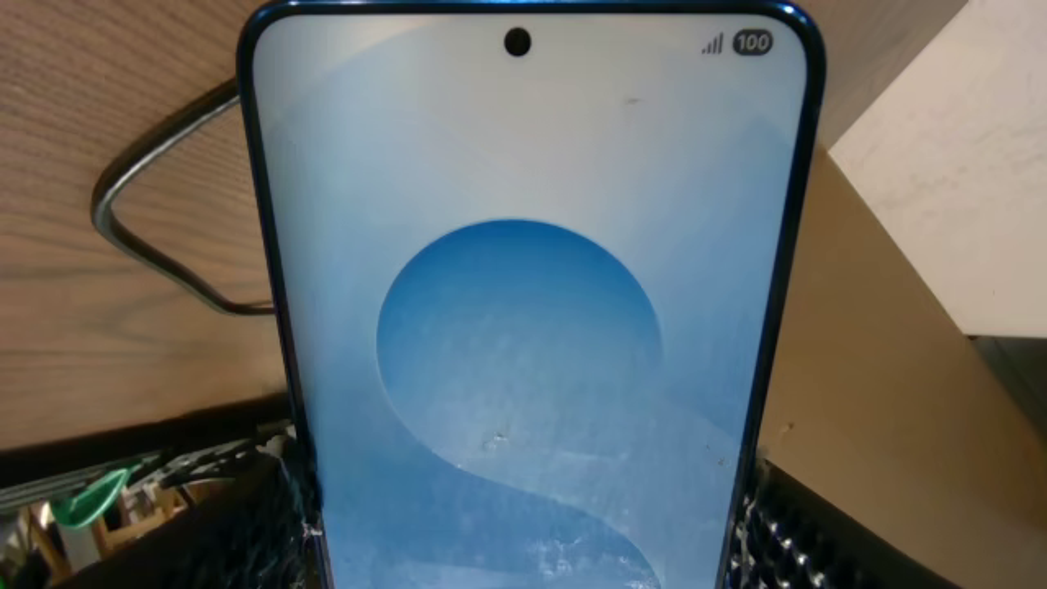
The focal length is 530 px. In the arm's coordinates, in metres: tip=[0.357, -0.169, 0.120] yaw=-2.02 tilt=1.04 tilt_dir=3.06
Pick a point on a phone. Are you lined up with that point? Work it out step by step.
Phone: pixel (532, 157)
Going straight down, the gripper lands at: (522, 482)
Error right in the image ≈ 0.026 m
Error up in the image ≈ 0.032 m
Image right, in the arm's axes = (cos(yaw), sin(yaw)) = (cos(-2.02), sin(-2.02)) = (-0.434, -0.901)
Image up, in the arm's axes = (-sin(yaw), cos(yaw)) = (0.901, -0.434)
Move = error right × image right + error up × image up = 0.026 × (-0.434, -0.901) + 0.032 × (0.901, -0.434) = (0.018, -0.037) m
Target = tip + move = (0.357, -0.169) + (0.018, -0.037) = (0.375, -0.206) m
Length of the move = √(0.018² + (-0.037)²) = 0.041 m
Lined up (within 0.02 m)? 0.041 ≥ 0.02, so no
